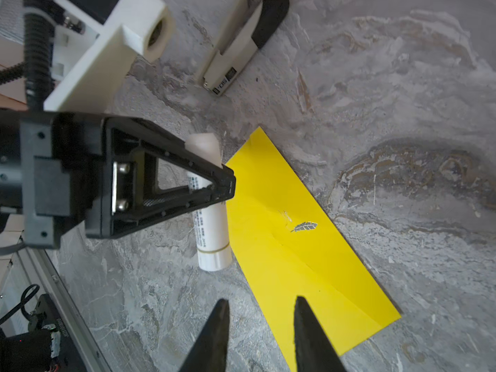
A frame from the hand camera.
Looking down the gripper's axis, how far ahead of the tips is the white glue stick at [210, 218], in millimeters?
73 millimeters
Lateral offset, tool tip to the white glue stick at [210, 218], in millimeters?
Left: 33 millimeters
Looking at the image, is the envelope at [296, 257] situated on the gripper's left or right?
Right
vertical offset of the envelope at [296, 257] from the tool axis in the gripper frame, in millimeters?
Down: 85 millimeters
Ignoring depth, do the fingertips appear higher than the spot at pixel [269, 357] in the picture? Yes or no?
Yes
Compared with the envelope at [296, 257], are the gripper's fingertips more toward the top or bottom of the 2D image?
Bottom
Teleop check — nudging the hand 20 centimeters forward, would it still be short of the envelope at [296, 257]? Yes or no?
No
